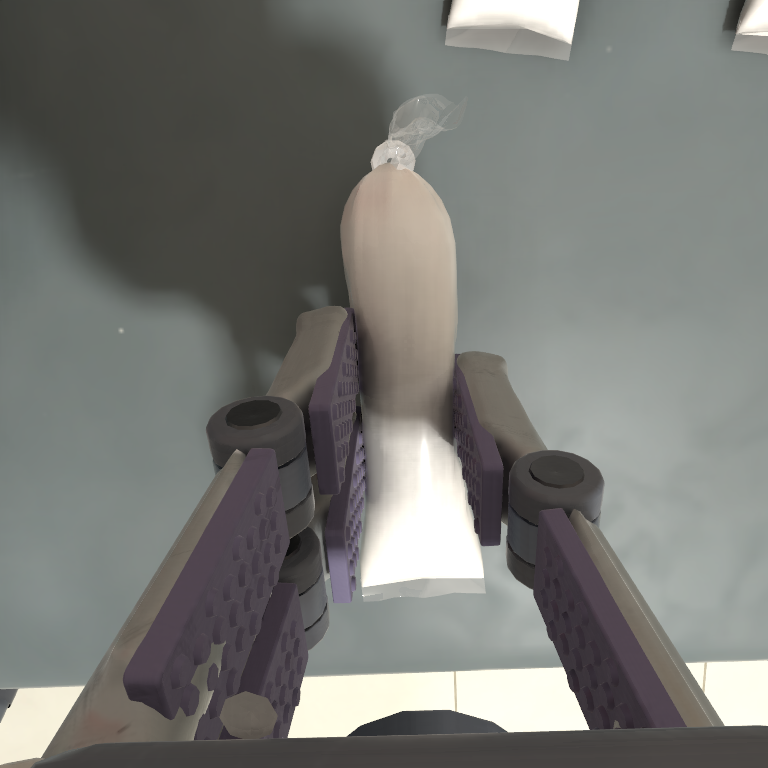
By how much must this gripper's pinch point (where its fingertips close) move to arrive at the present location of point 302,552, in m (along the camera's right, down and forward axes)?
(-0.019, 0.020, -0.030)

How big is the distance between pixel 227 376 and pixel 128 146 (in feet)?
0.24

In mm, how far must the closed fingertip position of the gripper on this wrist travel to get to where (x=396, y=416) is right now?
3

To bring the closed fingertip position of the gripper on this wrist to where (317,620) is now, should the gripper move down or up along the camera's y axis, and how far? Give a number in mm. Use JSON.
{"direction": "down", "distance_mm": 33}

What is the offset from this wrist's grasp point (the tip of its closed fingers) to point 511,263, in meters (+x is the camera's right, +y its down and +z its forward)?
(0.033, -0.045, 0.045)

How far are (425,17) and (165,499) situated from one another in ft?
0.54

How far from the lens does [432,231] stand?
12.9 centimetres

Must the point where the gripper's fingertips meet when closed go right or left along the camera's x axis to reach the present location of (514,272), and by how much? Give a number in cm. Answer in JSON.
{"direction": "right", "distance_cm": 3.4}

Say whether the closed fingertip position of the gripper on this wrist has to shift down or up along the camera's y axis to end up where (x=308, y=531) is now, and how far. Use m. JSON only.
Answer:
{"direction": "down", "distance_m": 0.017}

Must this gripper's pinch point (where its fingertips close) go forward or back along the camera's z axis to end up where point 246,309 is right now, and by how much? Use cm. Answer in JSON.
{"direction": "forward", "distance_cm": 5.0}

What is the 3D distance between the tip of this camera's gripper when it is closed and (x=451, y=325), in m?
0.02

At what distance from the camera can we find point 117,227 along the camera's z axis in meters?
0.18

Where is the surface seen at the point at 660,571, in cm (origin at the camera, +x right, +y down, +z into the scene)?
(9.3, 6.3, 20.1)

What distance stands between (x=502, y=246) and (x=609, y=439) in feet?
0.23

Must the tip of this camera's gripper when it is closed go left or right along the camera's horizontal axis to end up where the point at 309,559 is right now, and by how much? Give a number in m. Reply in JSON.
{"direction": "left", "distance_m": 0.018}

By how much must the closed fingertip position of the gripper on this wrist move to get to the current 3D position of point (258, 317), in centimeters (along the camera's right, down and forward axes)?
(-4.3, -2.9, 5.1)

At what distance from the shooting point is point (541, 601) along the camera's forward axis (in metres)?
0.09

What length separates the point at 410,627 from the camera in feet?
0.68

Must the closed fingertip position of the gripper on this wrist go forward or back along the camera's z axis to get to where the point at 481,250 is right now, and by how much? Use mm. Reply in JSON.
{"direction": "forward", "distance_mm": 45}

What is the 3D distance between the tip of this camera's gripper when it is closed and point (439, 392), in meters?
0.01
